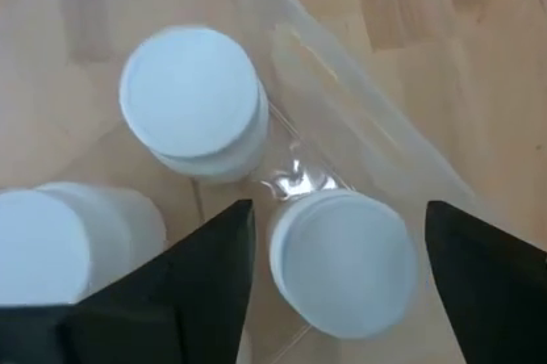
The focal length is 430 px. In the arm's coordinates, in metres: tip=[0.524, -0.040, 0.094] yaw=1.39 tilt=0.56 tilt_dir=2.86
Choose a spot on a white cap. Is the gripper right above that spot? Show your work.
White cap: at (342, 245)
Going straight down, the gripper lands at: (342, 219)
Error right in the picture ≈ 0.000 m
Error up in the picture ≈ -0.006 m
Picture right, in the arm's axes = (cos(yaw), sin(yaw)) = (cos(1.39), sin(1.39)) = (0.180, 0.984)
Picture up, in the arm's axes = (-sin(yaw), cos(yaw)) = (-0.984, 0.180)
Move = error right · picture right + error up · picture up = 0.000 · (0.180, 0.984) + (-0.006) · (-0.984, 0.180) = (0.006, -0.001) m
Goal = tip + move = (0.524, -0.040) + (0.006, -0.001) = (0.530, -0.041) m
Length of the move = √(0.006² + (-0.001)²) = 0.006 m
Lined up (within 0.02 m)? 0.006 < 0.02, so yes
